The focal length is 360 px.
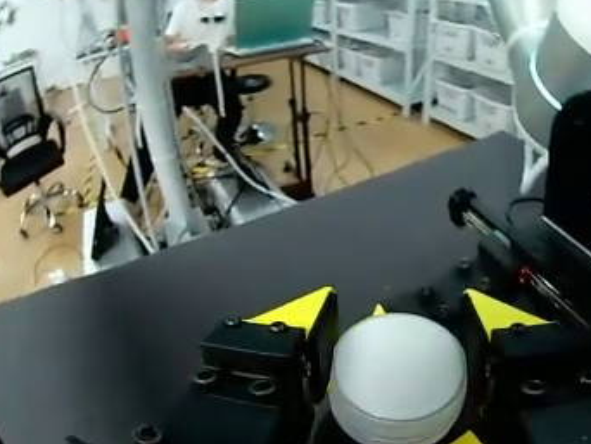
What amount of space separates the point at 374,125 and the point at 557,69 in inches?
90.23

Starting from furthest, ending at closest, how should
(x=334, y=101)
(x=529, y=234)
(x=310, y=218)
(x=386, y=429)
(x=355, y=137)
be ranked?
(x=334, y=101), (x=355, y=137), (x=310, y=218), (x=529, y=234), (x=386, y=429)

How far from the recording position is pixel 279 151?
2187 millimetres

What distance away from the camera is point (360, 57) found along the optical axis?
9.381 feet

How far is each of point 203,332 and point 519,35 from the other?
0.442 metres

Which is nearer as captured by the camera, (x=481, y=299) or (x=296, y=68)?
(x=481, y=299)

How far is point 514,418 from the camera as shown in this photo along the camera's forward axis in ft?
0.184

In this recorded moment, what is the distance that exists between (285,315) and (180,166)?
1.212 meters

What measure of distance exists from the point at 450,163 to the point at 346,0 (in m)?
3.032

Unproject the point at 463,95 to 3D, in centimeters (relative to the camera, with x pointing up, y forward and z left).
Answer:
(76.4, 194.1, -100.4)

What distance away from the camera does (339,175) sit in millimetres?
1896

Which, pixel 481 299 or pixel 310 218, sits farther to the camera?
pixel 310 218

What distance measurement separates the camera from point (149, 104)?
1.053m

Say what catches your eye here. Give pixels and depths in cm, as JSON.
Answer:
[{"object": "cap", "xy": [394, 370], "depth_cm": 8.8}]

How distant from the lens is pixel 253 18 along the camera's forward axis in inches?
51.60

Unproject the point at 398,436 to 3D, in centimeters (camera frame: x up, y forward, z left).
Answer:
(-5.6, 7.9, -2.1)

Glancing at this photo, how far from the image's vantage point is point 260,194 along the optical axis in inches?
51.01

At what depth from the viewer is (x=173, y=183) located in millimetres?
1231
